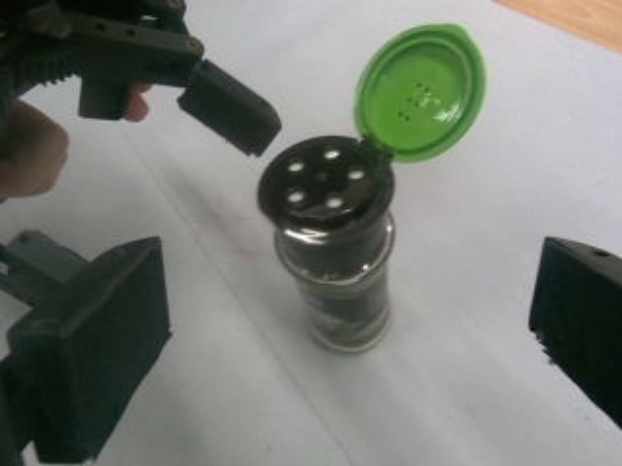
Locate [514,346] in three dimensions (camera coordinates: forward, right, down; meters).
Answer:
(0.192, 0.092, 0.052)

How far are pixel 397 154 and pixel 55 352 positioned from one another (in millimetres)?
100

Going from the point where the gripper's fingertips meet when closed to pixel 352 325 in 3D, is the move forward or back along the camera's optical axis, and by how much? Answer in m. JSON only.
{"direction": "forward", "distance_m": 0.060}

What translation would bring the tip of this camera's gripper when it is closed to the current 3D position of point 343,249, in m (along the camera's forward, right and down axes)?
(0.011, 0.001, -0.002)

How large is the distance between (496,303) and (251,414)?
0.127m

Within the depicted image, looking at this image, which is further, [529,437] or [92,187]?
[92,187]

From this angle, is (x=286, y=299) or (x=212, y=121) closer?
(x=212, y=121)

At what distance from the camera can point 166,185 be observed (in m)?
0.279

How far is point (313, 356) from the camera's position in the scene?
20.3 centimetres

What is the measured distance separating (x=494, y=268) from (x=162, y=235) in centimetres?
18.9

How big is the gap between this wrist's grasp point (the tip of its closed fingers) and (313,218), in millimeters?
14

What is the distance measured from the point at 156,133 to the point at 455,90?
246 millimetres

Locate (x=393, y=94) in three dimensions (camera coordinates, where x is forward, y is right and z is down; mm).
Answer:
(131, 26, -43)

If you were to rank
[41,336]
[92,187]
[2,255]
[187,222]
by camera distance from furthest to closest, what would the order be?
[92,187] > [187,222] > [2,255] > [41,336]

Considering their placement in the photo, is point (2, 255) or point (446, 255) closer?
point (2, 255)

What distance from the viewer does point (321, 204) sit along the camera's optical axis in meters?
0.119

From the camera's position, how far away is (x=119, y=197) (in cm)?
27.9

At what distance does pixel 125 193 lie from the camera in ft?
0.919

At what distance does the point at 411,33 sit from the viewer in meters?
0.124

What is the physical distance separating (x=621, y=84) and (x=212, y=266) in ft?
0.914

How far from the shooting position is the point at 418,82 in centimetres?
12.7

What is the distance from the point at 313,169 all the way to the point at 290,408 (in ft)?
0.389

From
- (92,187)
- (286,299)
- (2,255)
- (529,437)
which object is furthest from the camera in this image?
(92,187)

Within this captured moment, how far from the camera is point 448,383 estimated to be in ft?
0.614

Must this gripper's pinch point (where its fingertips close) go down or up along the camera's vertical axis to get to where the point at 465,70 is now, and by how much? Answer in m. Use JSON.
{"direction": "up", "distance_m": 0.052}

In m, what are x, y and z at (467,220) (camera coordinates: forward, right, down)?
(0.231, 0.086, -0.007)

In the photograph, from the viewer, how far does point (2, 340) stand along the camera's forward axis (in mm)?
233
